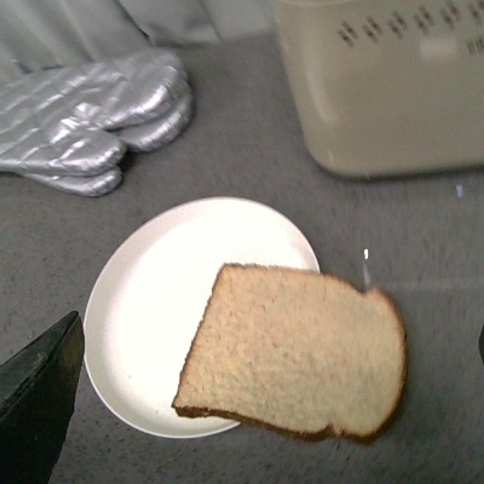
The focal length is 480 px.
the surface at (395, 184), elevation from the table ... 0 cm.
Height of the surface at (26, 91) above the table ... 4 cm.
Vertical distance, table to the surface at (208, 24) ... 2 cm.
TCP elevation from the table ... 22 cm.
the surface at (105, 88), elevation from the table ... 4 cm.
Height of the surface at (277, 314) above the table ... 3 cm.
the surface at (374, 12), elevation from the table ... 16 cm.
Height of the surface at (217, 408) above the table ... 3 cm.
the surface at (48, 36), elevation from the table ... 6 cm.
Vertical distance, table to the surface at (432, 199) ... 0 cm.
